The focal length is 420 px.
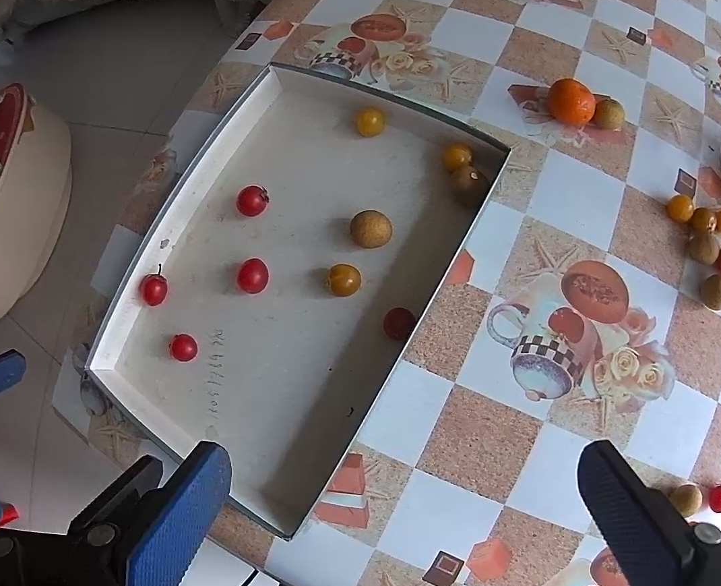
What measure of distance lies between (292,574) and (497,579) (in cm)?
14.7

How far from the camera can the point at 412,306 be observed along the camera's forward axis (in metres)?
0.270

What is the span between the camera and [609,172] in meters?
0.269

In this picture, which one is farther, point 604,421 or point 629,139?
point 629,139

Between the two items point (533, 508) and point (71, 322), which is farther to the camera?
point (71, 322)

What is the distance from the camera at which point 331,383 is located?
0.269m

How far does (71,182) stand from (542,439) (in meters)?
1.482

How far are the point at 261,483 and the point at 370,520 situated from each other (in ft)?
0.265

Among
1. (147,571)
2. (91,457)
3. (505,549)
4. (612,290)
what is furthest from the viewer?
(91,457)

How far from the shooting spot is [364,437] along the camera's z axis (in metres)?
0.263

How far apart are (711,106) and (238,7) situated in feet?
4.170

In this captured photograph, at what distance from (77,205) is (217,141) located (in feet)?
3.868

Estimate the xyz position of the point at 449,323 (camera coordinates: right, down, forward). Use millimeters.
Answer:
(59, 20, 269)

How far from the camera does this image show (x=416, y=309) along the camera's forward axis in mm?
269

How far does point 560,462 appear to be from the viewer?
0.769 ft

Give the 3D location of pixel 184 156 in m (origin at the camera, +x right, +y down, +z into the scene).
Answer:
(-0.161, -0.126, 0.341)

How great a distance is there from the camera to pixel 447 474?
0.248m

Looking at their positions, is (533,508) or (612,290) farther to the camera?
(612,290)

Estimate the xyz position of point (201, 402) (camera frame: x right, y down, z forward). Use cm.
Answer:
(-11.8, 7.8, 28.2)

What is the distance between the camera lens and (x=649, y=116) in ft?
0.891

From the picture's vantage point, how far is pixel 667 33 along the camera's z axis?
0.285 m

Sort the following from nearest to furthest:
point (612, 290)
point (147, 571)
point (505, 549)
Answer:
1. point (147, 571)
2. point (505, 549)
3. point (612, 290)

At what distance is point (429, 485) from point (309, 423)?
89mm
